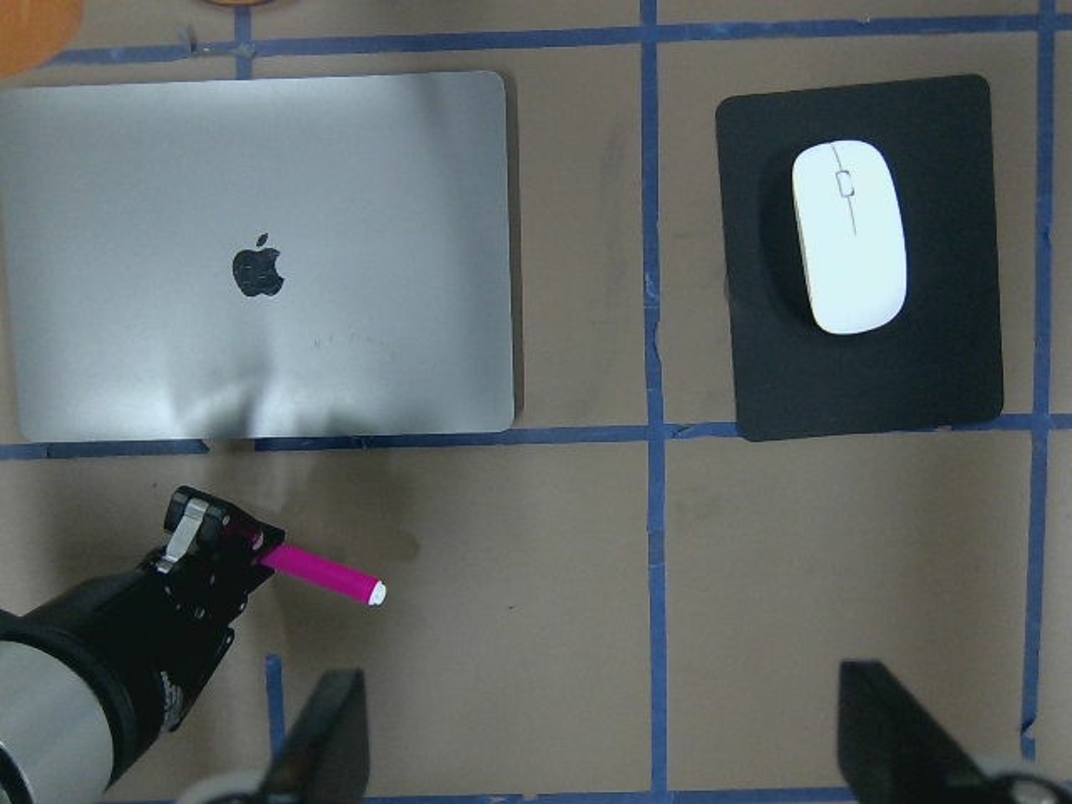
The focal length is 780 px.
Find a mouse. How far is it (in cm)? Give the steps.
Pixel: (850, 230)
Edge pixels: (837, 140), (865, 331)
Size in the image = √((865 − 837)² + (331 − 140)²) = 193 px
Physical size ≈ 11.2 cm
Depth = focal length × physical size ÷ size in the image = 780 × 11.2 ÷ 193 = 45.3 cm
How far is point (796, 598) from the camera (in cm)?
49.4
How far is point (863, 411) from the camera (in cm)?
48.1
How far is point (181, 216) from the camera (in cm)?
47.0
